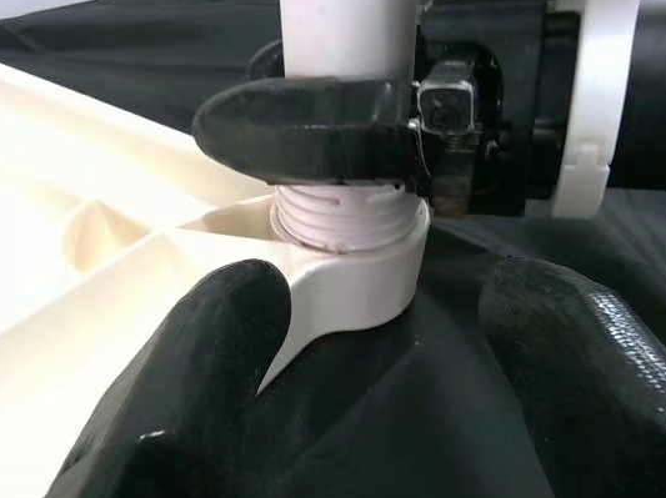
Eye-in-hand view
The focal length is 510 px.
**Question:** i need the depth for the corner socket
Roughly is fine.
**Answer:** Around 0.15m

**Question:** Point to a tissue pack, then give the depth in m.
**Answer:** No tissue pack in view

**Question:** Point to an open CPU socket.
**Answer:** No open CPU socket in view

